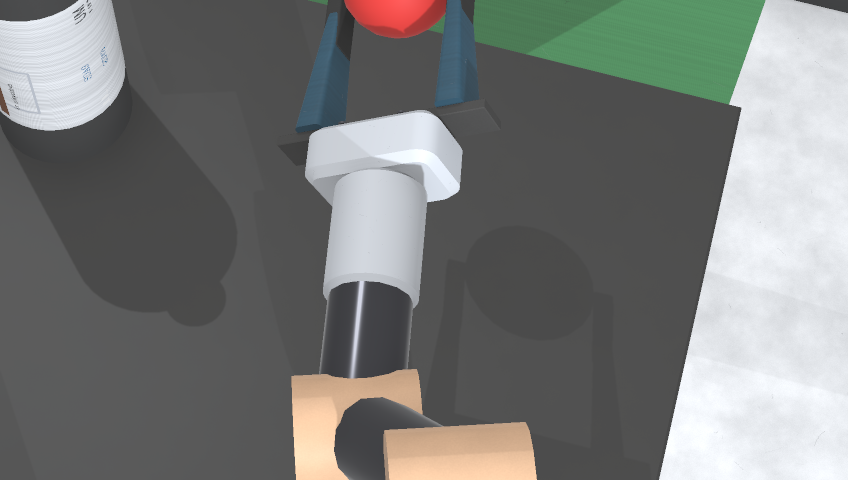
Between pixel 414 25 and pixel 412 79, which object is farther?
pixel 412 79

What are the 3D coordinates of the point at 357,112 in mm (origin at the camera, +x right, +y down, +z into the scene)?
(-44, -85, 1114)

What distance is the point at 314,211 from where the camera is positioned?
1076mm

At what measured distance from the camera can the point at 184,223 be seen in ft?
3.506

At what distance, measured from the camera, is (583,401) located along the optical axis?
1019 millimetres

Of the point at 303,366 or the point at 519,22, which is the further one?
the point at 519,22

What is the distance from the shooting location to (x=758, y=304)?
1741 millimetres

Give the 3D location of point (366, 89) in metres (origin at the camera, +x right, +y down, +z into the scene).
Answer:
(-0.039, -0.101, 1.123)

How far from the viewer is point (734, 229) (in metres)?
1.783

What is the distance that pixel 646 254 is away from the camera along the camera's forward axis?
1069 mm

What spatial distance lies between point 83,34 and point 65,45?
0.041 feet

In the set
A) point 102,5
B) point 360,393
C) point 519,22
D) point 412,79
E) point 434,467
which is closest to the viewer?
point 434,467

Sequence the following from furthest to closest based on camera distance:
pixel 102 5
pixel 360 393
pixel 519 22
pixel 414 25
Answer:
1. pixel 519 22
2. pixel 102 5
3. pixel 414 25
4. pixel 360 393

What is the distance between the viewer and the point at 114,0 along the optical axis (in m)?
1.151

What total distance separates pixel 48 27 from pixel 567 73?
35.9 centimetres

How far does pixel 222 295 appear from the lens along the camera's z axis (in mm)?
1045

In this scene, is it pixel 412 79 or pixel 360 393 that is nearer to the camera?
pixel 360 393

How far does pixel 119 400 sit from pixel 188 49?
0.852ft

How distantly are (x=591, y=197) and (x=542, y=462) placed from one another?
18.8 cm

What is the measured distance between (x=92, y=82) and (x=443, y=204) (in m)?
0.235

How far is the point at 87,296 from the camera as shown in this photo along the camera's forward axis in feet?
3.417

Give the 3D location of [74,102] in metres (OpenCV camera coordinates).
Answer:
(-0.216, -0.085, 1.032)

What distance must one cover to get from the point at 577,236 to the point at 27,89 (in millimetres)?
356
